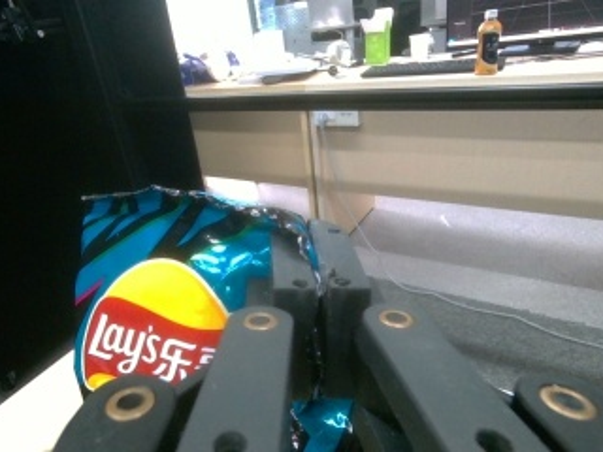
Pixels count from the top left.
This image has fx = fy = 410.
[request] How much deeper does the spot at [445, 219] sit in the image than the spot at [556, 189] (cm)? A rough figure will do. Just the number.
[reply] 76
[request] Which lies at the greater depth: the spot at [157, 334] or the spot at [268, 130]?
[reply] spot at [268, 130]
[request] Camera distance of the spot at [14, 38] (cm)? A rough figure will do. Just the number.
[reply] 99
[request] How far is the spot at [543, 351] from me, looking through this camera (cm)? A rough figure will do. Just the number.
[reply] 128
